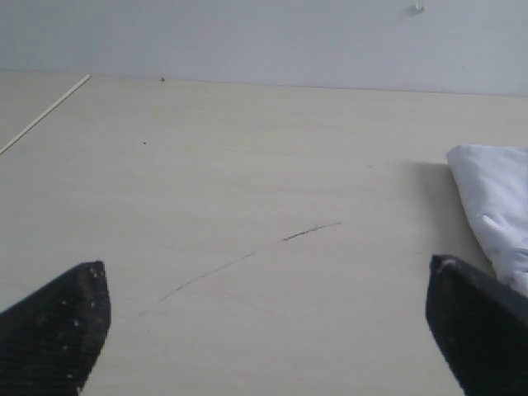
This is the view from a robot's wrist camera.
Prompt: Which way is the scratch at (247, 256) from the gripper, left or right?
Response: Left.

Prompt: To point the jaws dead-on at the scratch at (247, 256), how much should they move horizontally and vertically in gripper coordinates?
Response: Left: 1.5 cm / down: 11.8 cm.

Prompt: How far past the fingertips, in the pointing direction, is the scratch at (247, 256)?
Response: ~21.3 cm.

